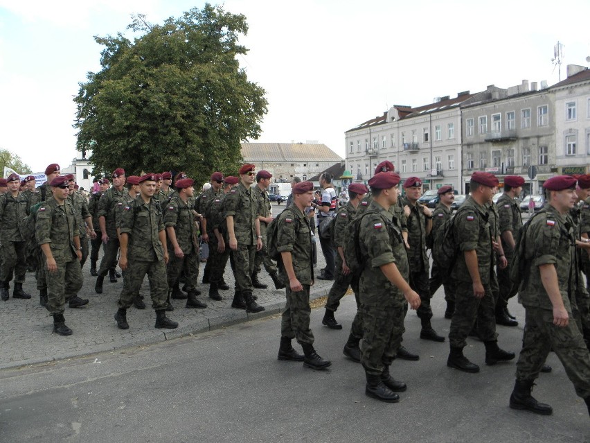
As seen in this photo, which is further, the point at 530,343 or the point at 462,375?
the point at 462,375

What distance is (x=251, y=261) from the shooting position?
8156mm

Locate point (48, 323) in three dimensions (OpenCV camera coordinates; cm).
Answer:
(-355, 147, 732)

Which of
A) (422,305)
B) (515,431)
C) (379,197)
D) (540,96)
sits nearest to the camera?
(515,431)

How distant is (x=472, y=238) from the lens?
5152 millimetres

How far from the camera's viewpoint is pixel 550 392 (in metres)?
4.68

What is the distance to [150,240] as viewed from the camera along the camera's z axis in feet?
22.5

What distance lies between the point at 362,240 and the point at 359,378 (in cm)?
150

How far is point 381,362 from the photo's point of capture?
4684 millimetres

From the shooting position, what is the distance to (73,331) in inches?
272

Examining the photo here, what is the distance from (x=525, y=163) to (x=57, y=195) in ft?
166

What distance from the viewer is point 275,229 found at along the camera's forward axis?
563cm

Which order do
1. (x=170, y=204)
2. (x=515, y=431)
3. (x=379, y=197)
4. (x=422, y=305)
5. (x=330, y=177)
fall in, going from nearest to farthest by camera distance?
(x=515, y=431) → (x=379, y=197) → (x=422, y=305) → (x=170, y=204) → (x=330, y=177)

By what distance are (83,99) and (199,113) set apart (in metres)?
9.31

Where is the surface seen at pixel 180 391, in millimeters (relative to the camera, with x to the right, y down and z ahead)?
(-1105, 1636, 4898)

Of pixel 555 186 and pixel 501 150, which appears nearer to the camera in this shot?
pixel 555 186

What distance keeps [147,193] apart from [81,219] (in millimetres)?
2447

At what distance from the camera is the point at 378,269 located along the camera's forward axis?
4.58 m

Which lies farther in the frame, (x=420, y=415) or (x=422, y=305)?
(x=422, y=305)

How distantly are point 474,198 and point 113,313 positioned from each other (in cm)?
555

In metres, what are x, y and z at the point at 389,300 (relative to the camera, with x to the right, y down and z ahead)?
(0.85, 0.71, 4.55)

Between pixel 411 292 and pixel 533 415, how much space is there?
4.61 ft

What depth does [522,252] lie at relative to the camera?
4414 mm
